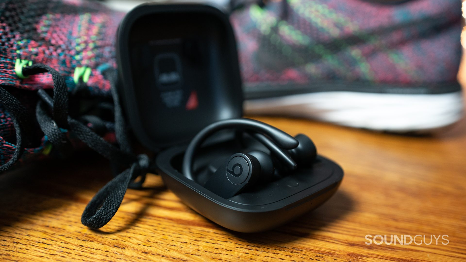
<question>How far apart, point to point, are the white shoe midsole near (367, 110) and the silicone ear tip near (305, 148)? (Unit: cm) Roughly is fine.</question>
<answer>14 cm</answer>
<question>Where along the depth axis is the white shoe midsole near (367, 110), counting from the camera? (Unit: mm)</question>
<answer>313 mm</answer>
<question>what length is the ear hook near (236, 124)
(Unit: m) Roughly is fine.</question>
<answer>0.05 m</answer>
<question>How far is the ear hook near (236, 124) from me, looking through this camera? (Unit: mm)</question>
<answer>190 mm</answer>
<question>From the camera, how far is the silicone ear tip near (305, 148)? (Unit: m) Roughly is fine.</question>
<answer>0.19 m</answer>
